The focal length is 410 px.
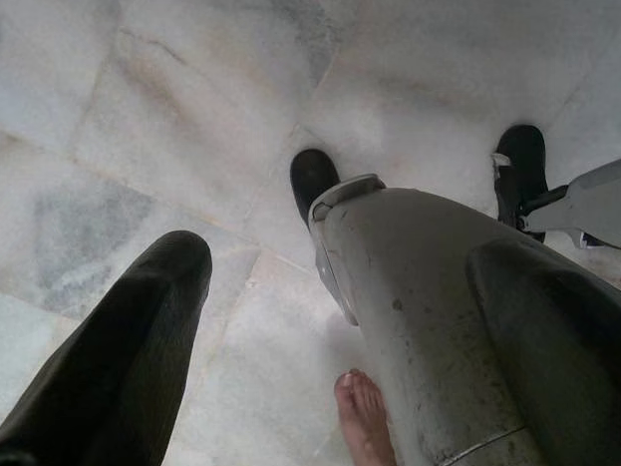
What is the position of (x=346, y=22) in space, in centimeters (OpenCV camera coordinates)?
(4.8, -28.1, 54.2)

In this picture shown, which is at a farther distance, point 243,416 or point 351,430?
point 243,416

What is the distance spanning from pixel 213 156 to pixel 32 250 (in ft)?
1.041

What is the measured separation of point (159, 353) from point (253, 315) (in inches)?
22.91

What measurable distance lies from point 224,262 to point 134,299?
0.557 metres

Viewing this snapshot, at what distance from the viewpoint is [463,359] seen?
0.321 feet

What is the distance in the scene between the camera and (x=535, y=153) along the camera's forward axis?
55.0cm

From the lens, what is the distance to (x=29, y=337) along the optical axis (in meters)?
0.650

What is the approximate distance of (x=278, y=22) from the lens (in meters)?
0.541

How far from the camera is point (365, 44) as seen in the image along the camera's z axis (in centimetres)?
54.3

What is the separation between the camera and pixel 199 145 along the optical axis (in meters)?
0.571

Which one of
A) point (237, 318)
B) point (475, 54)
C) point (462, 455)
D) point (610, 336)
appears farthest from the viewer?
point (237, 318)

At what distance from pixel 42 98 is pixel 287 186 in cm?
36.6

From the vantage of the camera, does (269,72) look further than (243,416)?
No

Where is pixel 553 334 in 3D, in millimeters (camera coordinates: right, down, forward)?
(42, 18, 70)

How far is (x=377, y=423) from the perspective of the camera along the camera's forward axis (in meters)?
0.572

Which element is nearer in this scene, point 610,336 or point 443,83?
point 610,336

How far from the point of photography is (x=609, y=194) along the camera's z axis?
338 millimetres

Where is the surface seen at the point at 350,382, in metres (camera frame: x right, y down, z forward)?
(0.057, 0.215, 0.583)

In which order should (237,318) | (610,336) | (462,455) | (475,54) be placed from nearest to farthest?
(610,336)
(462,455)
(475,54)
(237,318)

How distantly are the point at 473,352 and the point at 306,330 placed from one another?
22.13 inches

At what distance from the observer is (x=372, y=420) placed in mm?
571

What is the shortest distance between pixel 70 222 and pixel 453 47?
1.958 feet
